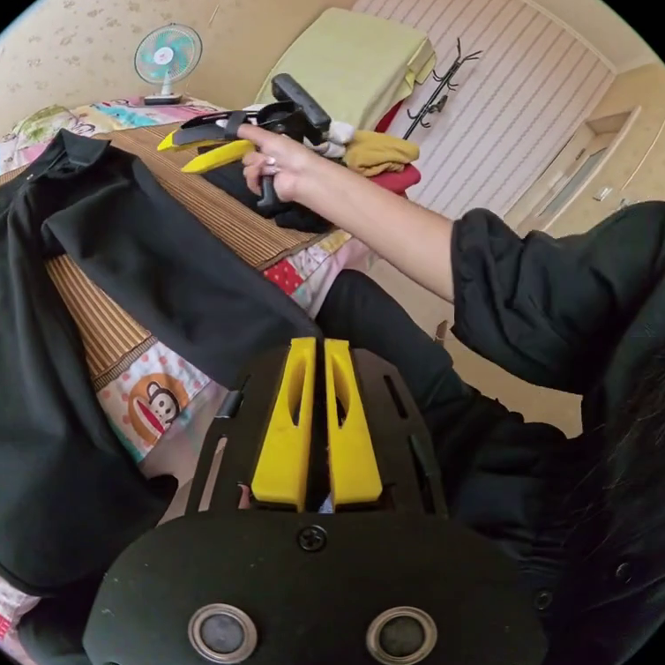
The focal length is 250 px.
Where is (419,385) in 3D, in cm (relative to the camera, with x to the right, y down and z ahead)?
(13.3, 8.1, 36.5)

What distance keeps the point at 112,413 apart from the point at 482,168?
2489 millimetres

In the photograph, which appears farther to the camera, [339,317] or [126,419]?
[339,317]

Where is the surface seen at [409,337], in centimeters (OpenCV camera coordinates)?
(13.0, 0.8, 41.1)

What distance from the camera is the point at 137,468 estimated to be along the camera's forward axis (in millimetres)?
194

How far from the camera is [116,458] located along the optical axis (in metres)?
0.17

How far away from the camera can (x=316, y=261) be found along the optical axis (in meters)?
0.47

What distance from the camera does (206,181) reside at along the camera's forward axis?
46.6cm

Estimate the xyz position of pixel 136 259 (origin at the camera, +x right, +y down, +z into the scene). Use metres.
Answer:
(-0.266, -0.103, 0.271)

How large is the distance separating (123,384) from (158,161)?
558mm

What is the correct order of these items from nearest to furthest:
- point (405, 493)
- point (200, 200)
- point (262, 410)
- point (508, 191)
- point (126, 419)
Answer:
1. point (405, 493)
2. point (262, 410)
3. point (126, 419)
4. point (200, 200)
5. point (508, 191)

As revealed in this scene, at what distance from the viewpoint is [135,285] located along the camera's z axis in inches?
9.91

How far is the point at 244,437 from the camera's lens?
7.2 cm

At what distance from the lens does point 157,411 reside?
9.17 inches

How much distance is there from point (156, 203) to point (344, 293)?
0.38m

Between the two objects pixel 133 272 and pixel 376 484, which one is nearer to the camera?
pixel 376 484

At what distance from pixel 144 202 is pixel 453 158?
2.23 m

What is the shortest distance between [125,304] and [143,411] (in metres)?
0.13

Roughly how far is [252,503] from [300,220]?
20.00 inches

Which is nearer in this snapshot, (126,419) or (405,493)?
(405,493)

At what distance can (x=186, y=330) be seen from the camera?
0.26m

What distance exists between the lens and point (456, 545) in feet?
0.13

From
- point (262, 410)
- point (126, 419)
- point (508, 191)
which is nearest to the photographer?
point (262, 410)
